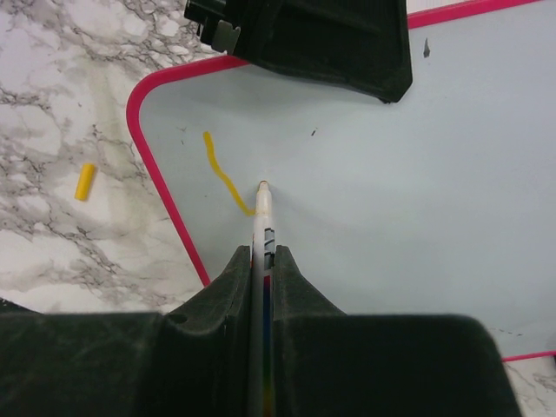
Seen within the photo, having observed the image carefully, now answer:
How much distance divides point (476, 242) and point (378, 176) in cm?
9.0

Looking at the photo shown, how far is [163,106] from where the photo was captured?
6.23 inches

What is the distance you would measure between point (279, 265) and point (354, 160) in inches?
3.30

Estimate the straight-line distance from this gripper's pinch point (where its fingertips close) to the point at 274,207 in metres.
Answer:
0.05

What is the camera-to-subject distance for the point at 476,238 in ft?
0.70

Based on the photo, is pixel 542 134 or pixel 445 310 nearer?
pixel 542 134

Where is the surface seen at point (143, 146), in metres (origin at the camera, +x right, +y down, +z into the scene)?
(-0.068, -0.032, 0.169)

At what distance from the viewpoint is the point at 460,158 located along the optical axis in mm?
181

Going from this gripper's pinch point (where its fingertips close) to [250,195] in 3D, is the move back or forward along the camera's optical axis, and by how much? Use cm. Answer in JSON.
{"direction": "forward", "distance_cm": 3.6}

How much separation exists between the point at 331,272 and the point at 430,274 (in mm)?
70

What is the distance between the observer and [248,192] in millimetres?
184

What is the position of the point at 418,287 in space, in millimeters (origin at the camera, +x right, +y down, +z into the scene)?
(97, 55, 239)

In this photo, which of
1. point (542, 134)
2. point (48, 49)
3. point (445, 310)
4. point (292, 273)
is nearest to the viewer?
point (292, 273)

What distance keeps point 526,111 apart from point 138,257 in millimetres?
361

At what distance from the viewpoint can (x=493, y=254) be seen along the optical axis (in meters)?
0.23

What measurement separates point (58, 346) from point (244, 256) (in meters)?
0.10

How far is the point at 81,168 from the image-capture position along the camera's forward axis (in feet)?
1.29

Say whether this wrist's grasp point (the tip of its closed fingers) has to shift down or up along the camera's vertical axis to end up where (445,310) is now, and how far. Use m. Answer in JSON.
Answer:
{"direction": "down", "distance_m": 0.056}

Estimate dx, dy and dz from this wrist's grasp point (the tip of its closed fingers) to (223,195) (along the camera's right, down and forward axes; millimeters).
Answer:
(-24, -28, 36)

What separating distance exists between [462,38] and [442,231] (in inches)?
4.32

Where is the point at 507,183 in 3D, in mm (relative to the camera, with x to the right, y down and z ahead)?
(130, -15, 192)

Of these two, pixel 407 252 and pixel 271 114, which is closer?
pixel 271 114

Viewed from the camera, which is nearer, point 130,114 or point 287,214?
point 130,114

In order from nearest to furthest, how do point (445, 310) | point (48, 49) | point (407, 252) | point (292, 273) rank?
point (292, 273), point (407, 252), point (445, 310), point (48, 49)

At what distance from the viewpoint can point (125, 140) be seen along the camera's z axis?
391 millimetres

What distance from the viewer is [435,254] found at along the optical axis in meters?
0.22

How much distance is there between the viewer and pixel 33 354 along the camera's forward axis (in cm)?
3.3
